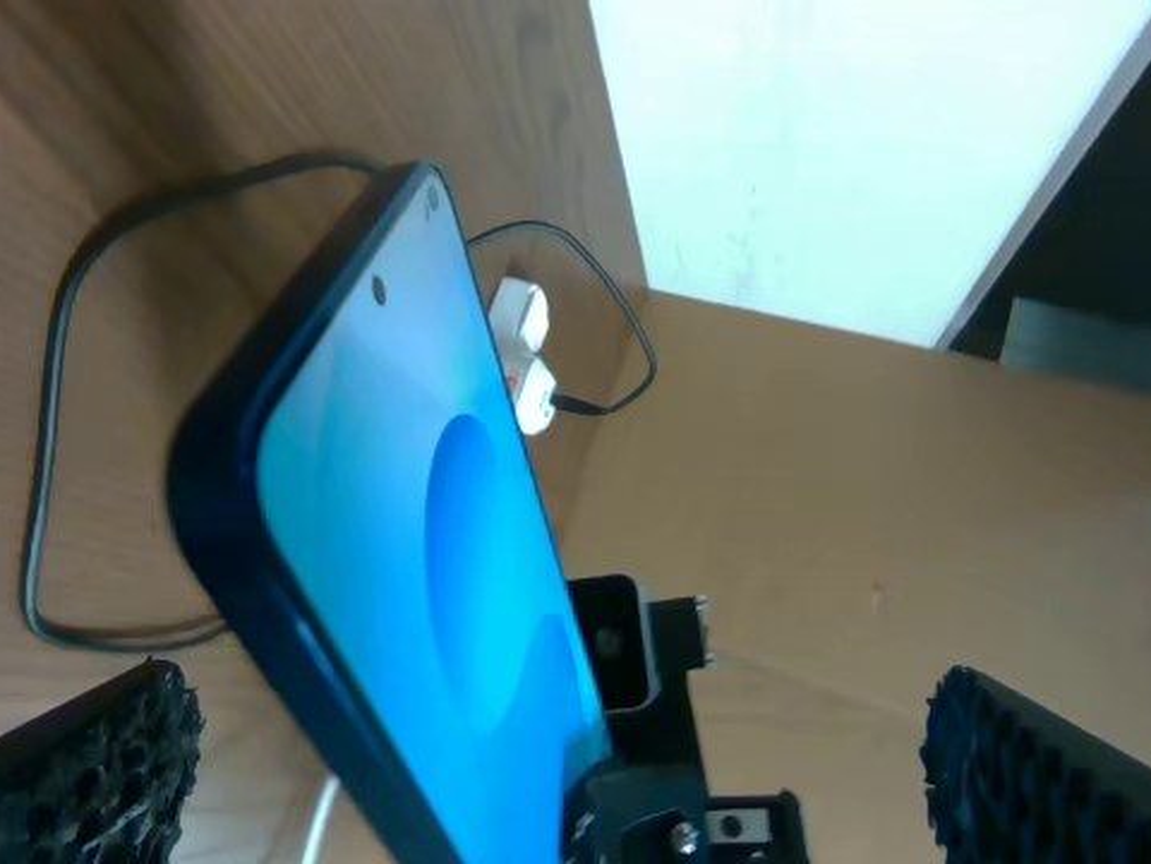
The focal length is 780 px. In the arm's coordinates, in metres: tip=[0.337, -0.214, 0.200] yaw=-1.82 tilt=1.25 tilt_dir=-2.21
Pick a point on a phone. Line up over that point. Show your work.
Phone: pixel (358, 514)
Going straight down, the gripper lands at: (464, 673)
Error right in the image ≈ -0.001 m
Error up in the image ≈ 0.032 m
Image right, in the arm's axes = (cos(yaw), sin(yaw)) = (cos(-1.82), sin(-1.82)) = (-0.247, -0.969)
Image up, in the arm's axes = (-sin(yaw), cos(yaw)) = (0.969, -0.247)
Move = error right × image right + error up × image up = -0.001 × (-0.247, -0.969) + 0.032 × (0.969, -0.247) = (0.031, -0.007) m
New position = tip + move = (0.337, -0.214) + (0.031, -0.007) = (0.368, -0.221) m
Distance to move = √(0.031² + (-0.007)²) = 0.032 m
Lined up before the move (within 0.02 m)? 0.032 ≥ 0.02, so no
